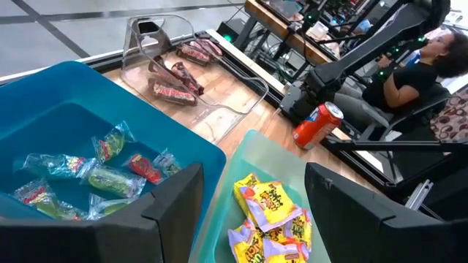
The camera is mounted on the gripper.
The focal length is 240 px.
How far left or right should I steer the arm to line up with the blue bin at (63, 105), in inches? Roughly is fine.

10 in to the left

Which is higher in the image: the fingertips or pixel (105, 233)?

The fingertips

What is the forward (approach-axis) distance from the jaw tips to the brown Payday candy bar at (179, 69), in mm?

411 mm

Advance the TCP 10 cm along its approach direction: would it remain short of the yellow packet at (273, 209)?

Yes

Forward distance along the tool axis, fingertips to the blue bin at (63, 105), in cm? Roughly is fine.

23 cm

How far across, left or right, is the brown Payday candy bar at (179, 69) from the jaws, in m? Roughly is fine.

0.13 m to the left

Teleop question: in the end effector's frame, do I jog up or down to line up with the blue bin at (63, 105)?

Down

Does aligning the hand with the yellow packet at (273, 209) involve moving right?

Yes

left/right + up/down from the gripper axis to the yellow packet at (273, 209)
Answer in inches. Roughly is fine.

2 in to the right, 7 in down

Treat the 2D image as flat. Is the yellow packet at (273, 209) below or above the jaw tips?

Below

